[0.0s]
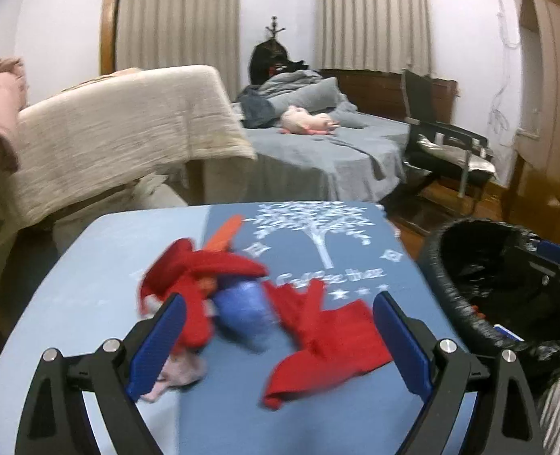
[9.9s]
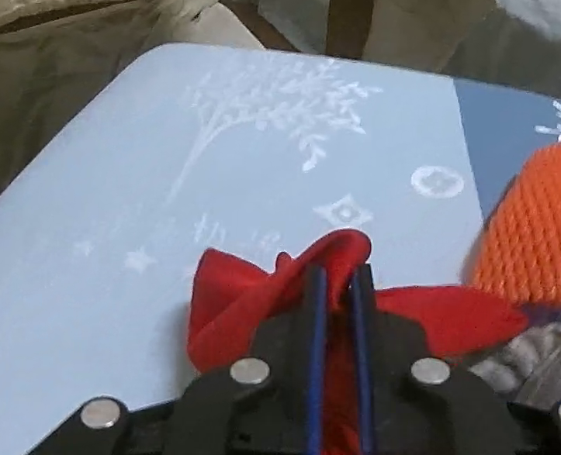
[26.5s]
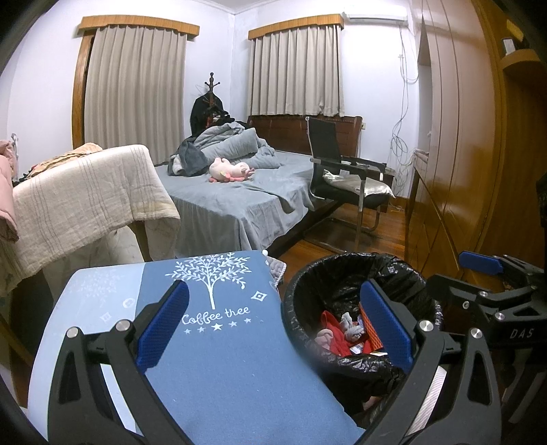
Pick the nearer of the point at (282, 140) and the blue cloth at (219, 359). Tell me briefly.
The blue cloth at (219, 359) is nearer the lens.
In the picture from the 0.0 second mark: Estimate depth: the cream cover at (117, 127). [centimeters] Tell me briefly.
46.3cm from the camera.
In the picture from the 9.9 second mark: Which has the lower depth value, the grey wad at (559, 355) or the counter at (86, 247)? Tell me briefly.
The grey wad sits closer.
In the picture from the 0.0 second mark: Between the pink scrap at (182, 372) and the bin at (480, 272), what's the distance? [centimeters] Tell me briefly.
That's roughly 53.7cm.
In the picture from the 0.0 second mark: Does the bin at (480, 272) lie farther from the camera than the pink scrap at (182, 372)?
Yes.
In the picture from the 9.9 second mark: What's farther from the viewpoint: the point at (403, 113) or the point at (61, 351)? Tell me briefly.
The point at (403, 113) is more distant.
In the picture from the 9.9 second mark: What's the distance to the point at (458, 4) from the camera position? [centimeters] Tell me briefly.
Looks like 55.3cm.
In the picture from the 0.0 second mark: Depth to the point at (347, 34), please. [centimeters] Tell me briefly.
The depth is 225.6cm.
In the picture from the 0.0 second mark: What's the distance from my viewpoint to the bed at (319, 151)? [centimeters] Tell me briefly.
About 94.1cm from the camera.
